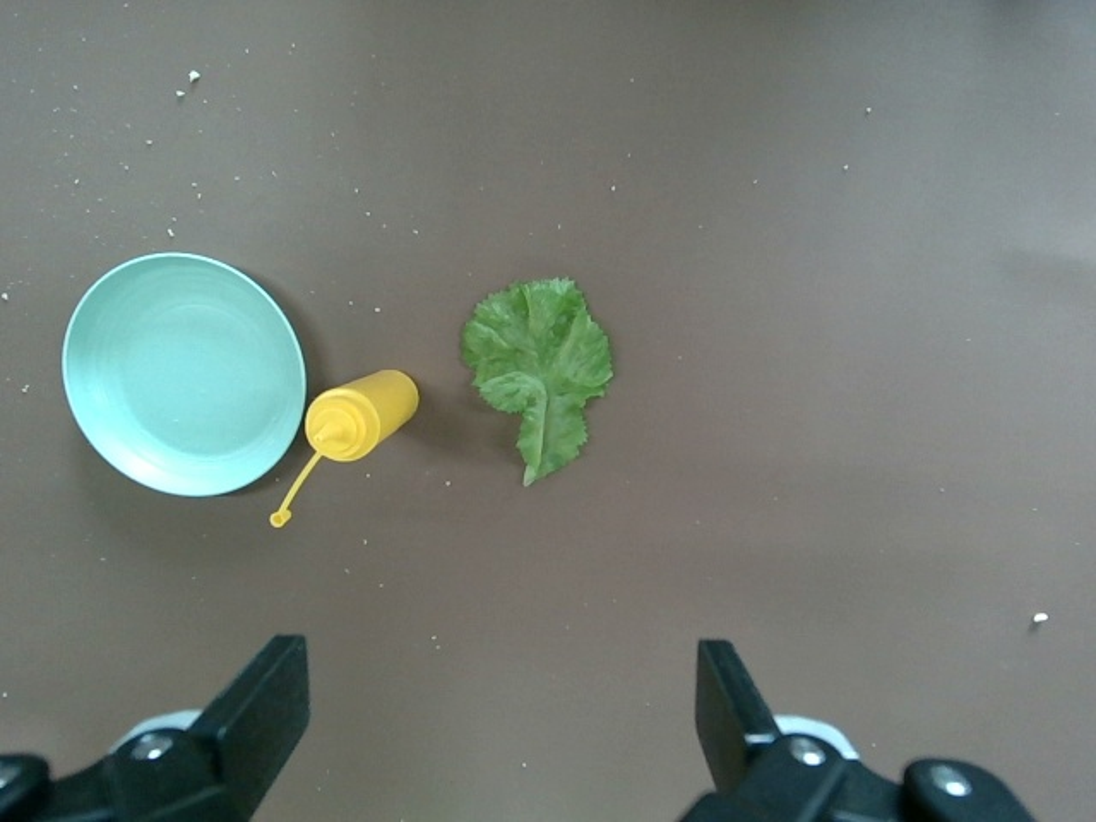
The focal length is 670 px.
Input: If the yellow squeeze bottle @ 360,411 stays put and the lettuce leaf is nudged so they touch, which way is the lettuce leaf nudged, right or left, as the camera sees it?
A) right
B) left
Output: B) left
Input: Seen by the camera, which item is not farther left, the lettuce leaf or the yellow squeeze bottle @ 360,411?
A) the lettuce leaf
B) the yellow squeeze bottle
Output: A) the lettuce leaf
